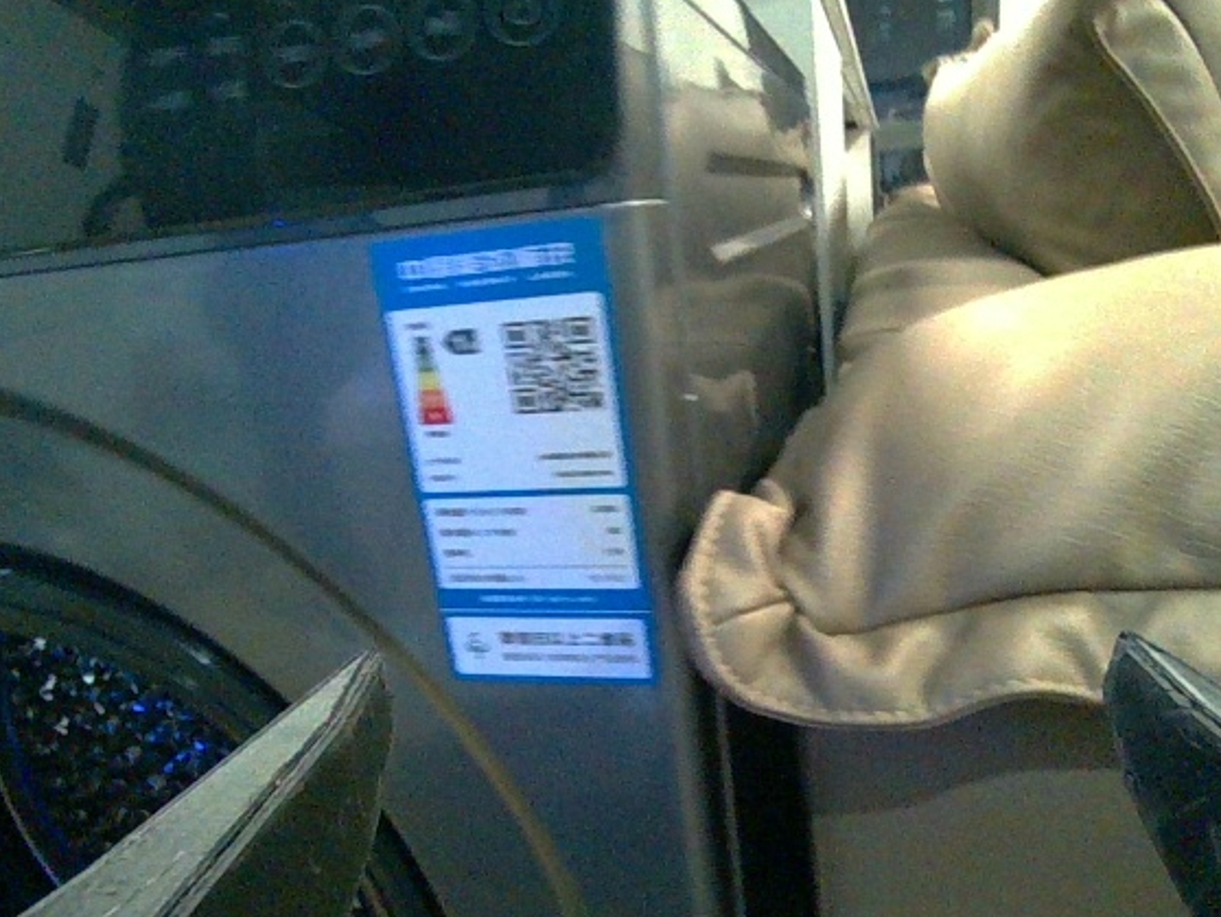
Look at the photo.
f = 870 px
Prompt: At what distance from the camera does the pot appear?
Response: Not visible.

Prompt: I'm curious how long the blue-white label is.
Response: 13.2 cm.

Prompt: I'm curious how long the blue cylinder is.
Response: Not found.

